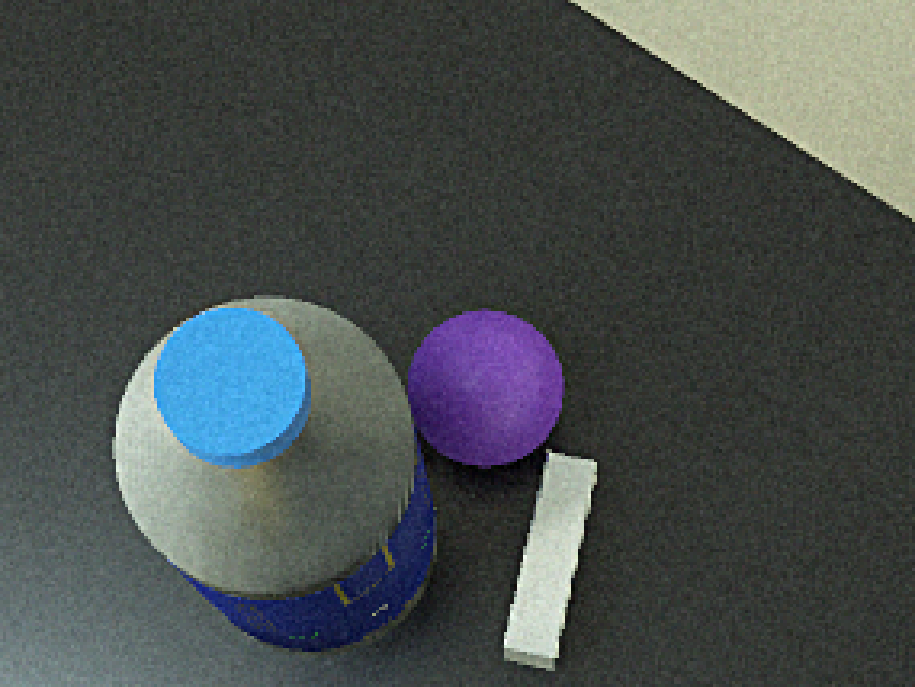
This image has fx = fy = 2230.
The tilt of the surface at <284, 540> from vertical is 28 degrees.
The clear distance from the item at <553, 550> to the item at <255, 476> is 2.5 cm.
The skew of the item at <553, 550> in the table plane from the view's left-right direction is 77 degrees.
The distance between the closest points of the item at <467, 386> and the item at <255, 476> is 0.5 cm.
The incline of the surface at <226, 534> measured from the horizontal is 62 degrees.
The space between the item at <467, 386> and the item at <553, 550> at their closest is 0.4 cm.
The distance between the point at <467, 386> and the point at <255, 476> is 13.6 cm.
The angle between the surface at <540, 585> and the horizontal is 0 degrees.
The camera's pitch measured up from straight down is 15 degrees.
